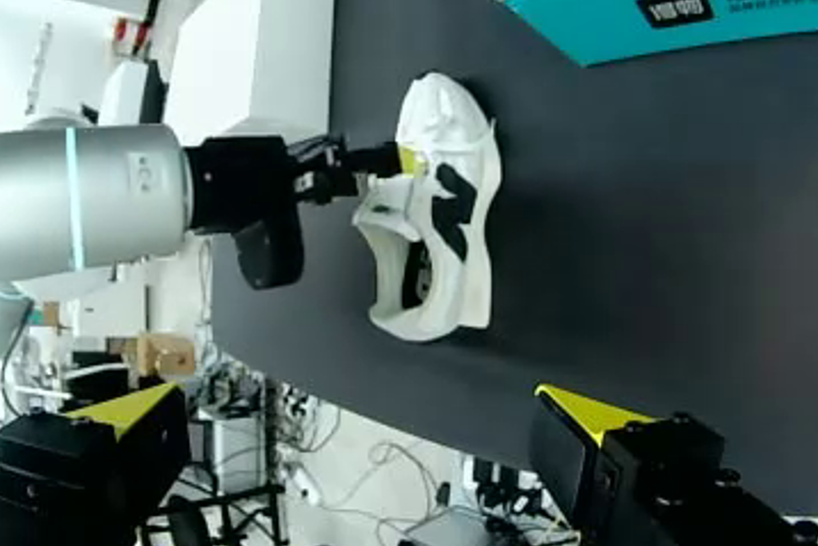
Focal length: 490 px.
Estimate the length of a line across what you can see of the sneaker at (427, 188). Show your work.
True size ≈ 28.0 cm
Edges: (417, 341), (436, 75)
Apparent size = √((436 − 417)² + (341 − 75)²) = 267 px
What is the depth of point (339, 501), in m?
1.774
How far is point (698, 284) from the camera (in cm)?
33.3
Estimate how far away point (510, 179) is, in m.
0.487
